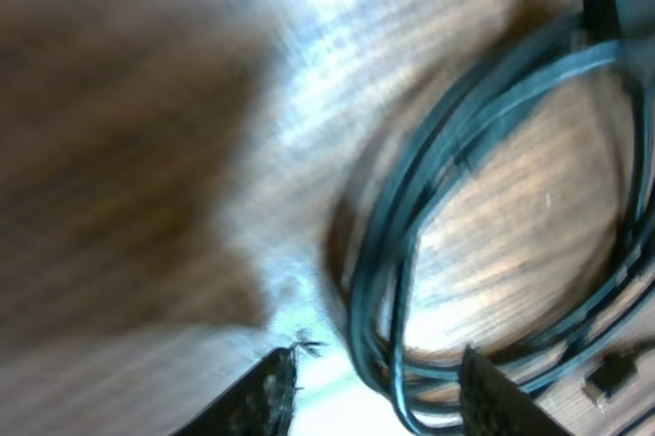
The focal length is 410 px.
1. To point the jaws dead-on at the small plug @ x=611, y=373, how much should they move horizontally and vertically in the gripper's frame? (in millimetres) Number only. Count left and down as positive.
[-104, 67]
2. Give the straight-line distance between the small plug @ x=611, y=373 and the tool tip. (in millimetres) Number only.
139
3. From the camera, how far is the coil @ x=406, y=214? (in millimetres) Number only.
103
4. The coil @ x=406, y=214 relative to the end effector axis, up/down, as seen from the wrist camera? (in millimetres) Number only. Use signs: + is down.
-29
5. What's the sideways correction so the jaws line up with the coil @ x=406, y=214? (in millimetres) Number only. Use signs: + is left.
-7
